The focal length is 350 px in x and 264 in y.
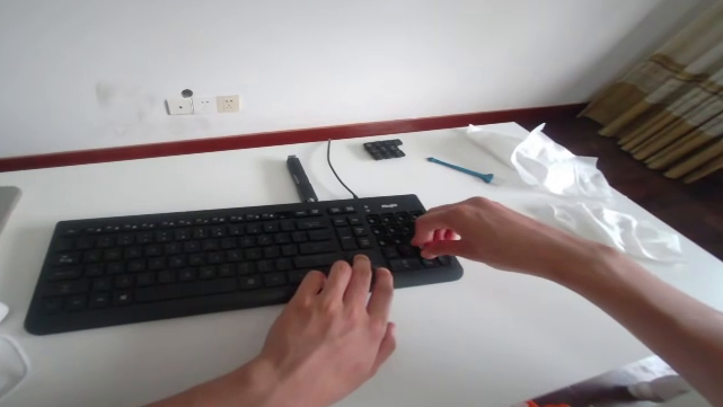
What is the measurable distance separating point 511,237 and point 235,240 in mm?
261

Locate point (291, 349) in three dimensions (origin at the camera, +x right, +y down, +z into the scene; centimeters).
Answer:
(-5.5, 14.3, 26.8)

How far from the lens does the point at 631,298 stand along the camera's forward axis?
303 mm

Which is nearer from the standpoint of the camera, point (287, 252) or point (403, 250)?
point (287, 252)

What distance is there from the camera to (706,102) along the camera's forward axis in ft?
5.87

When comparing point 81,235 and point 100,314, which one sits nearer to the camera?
point 100,314

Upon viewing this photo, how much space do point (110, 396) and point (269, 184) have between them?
0.32 m

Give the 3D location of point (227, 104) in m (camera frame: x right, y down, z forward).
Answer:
(-0.506, -0.496, 1.217)

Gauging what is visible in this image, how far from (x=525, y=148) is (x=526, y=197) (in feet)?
0.39

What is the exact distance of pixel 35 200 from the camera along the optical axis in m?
0.35

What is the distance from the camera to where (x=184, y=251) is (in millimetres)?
341

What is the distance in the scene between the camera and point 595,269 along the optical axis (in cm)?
31.0

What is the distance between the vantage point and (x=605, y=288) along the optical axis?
0.31m

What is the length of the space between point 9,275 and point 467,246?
0.45 meters

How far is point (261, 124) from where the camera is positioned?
1358 mm

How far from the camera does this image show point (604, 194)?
597 millimetres

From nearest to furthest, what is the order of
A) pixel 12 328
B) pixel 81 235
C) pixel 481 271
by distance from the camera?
pixel 12 328 < pixel 81 235 < pixel 481 271

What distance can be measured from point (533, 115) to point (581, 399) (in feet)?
6.23

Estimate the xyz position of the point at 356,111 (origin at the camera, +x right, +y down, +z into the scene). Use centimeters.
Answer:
(-3.0, -52.9, 150.5)

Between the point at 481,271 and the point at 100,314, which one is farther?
the point at 481,271

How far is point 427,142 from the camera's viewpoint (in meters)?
0.60

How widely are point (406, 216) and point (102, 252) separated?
34.4cm

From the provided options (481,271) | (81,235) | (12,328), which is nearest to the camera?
(12,328)
